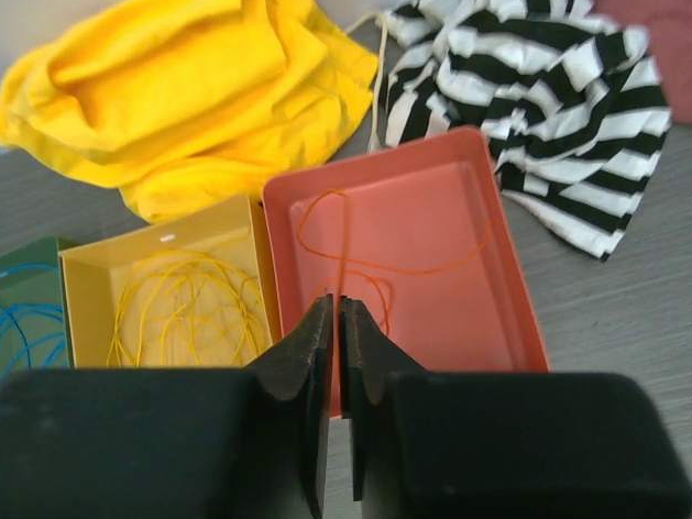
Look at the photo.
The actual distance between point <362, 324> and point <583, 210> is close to 11.8 inches.
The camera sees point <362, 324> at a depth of 4.5 inches.
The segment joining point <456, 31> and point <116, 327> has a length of 15.9 inches.
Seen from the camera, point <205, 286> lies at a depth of 16.3 inches.
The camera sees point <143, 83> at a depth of 13.0 inches.
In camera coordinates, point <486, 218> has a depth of 14.5 inches.
